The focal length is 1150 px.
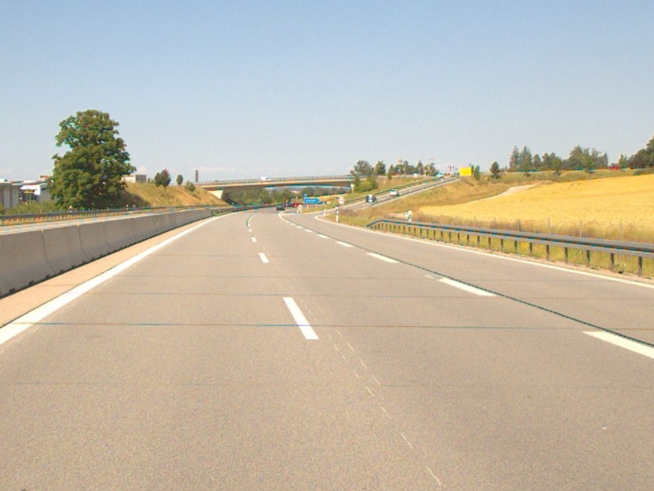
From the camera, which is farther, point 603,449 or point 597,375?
point 597,375

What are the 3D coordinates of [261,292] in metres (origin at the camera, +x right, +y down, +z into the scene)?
(-1.14, 0.78, 19.95)

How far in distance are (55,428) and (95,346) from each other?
4.54 metres

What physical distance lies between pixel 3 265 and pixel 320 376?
11564mm

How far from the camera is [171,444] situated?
7.47 m

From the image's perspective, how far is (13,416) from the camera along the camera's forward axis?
8.42 m

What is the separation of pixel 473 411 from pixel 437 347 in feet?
12.7

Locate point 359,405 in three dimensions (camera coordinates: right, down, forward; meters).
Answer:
(0.25, 1.18, 8.99)

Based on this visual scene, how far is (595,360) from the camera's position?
11.8 m

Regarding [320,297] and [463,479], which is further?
[320,297]

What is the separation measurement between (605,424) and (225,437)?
107 inches

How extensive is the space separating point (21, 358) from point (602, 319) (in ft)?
27.6

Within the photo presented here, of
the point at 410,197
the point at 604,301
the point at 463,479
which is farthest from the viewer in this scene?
the point at 410,197

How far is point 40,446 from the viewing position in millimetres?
7378

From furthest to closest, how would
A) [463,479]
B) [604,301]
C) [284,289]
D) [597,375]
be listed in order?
[284,289] > [604,301] > [597,375] > [463,479]

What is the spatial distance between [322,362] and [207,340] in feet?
6.81

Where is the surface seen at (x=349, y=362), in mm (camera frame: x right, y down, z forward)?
(220, 1094, 11331)

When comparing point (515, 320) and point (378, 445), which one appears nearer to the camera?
point (378, 445)

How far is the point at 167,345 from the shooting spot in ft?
41.3

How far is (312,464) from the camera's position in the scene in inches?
273

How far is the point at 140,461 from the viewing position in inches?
270

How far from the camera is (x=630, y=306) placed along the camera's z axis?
1836 centimetres

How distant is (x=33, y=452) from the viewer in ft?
23.2
